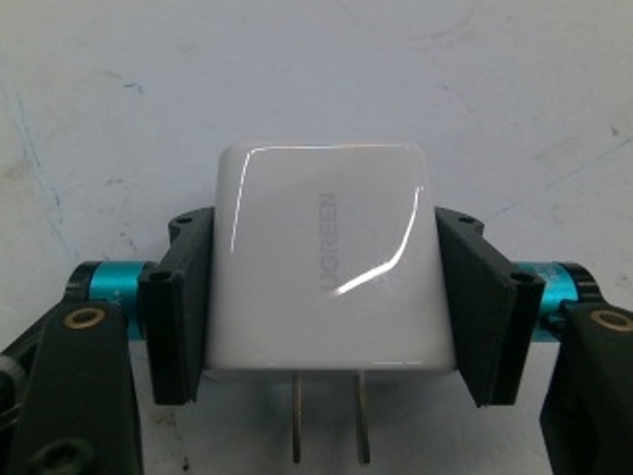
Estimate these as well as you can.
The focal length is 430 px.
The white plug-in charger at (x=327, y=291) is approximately 4.1 centimeters in width.
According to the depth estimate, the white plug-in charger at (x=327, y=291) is 7.4 centimeters from the camera.
